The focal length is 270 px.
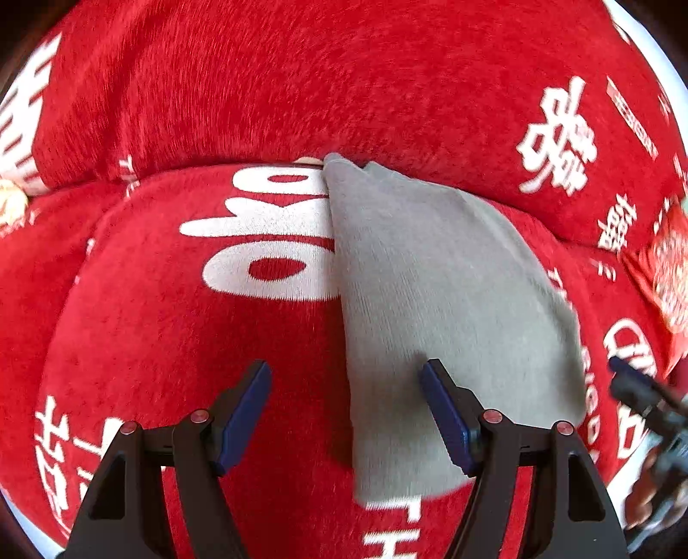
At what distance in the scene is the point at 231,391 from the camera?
3.44 inches

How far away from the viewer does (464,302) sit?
0.494 feet

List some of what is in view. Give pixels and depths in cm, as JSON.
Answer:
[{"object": "grey garment", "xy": [439, 301], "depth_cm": 14.8}, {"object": "red sofa seat", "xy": [194, 344], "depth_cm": 15.9}]

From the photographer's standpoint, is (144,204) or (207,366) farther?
(144,204)

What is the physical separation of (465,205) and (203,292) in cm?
25.3

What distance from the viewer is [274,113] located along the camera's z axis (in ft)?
0.69

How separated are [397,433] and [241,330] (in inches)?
4.74

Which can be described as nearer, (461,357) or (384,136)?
(461,357)

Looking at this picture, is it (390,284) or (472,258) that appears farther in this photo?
(472,258)

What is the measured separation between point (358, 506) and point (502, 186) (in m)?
0.39

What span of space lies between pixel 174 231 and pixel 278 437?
20.0cm

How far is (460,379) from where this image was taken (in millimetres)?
126

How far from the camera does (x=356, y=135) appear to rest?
0.797 ft

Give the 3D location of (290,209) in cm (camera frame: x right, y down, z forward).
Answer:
(-5.4, -8.2, 24.8)

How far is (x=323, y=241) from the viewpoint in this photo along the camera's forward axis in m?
0.23

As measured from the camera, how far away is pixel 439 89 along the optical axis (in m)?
0.19

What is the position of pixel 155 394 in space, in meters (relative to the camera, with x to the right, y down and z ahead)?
(-0.126, 0.067, 0.134)

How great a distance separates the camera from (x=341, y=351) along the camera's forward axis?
17.8 cm
